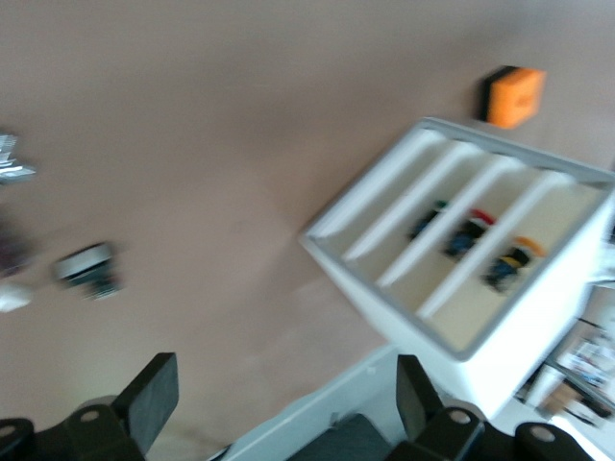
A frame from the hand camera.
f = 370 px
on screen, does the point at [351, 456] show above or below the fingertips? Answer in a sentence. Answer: The point at [351, 456] appears below the fingertips in the camera image.
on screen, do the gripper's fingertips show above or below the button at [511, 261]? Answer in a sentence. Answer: In the photo, the gripper's fingertips are below the button at [511, 261].
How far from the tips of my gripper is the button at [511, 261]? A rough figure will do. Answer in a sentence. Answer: The gap between the jaw tips and the button at [511, 261] is about 420 millimetres.
